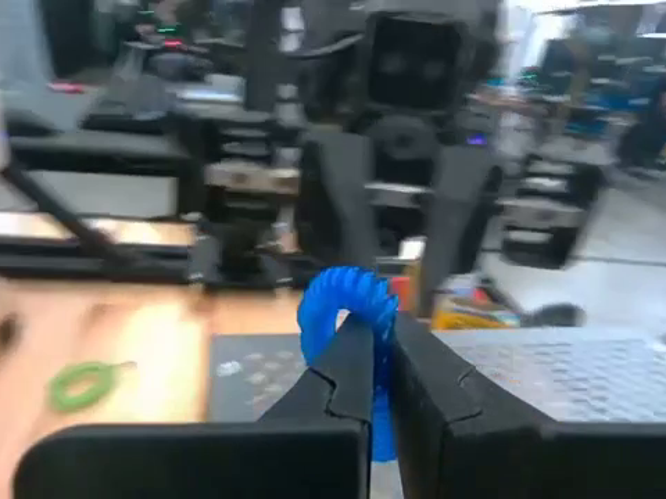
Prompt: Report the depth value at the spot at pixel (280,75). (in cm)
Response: It's 48.7cm away.

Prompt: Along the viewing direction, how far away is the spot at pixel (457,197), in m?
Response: Roughly 0.178m from the viewpoint.

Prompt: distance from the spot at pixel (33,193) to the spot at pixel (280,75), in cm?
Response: That's roughly 29.2cm.

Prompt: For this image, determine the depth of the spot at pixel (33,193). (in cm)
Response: 48.1cm from the camera.

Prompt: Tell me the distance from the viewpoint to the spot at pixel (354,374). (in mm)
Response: The spot at pixel (354,374) sits about 73mm away.

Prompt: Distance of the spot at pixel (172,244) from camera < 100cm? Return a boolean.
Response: true

